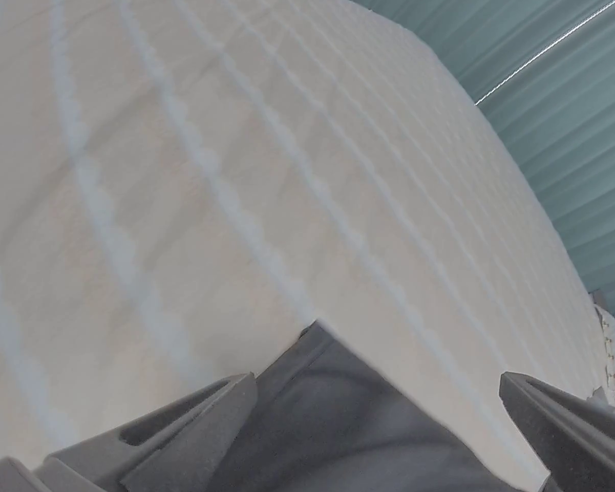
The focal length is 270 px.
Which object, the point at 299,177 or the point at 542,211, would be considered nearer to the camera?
the point at 299,177

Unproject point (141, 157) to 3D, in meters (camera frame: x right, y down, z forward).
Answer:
(-0.114, -0.058, 0.167)

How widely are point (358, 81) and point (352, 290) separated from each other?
1.090 feet

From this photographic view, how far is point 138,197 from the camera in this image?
0.517ft

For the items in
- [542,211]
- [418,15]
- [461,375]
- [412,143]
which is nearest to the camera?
[461,375]

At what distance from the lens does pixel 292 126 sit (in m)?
0.247

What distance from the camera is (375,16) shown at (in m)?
0.645

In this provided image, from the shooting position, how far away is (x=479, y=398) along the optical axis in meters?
0.211

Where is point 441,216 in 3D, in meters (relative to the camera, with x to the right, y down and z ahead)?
(0.171, -0.039, 0.312)

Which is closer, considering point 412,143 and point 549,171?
point 412,143

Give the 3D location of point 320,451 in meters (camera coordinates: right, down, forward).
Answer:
(0.002, 0.118, 0.130)

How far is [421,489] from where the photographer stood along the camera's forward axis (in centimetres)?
13.6

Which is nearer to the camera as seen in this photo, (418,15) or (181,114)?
(181,114)

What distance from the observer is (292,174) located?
0.223 metres

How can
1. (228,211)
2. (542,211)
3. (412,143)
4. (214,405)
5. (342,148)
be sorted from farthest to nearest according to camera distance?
1. (542,211)
2. (412,143)
3. (342,148)
4. (228,211)
5. (214,405)

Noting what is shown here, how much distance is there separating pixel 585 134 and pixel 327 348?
5.079 ft

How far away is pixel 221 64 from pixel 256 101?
0.058 meters

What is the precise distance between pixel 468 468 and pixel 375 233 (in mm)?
234

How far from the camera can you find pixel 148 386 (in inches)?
4.78

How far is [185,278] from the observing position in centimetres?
15.3

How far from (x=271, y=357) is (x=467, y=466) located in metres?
0.198

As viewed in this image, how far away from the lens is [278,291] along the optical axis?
0.176m

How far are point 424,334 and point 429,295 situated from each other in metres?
0.042
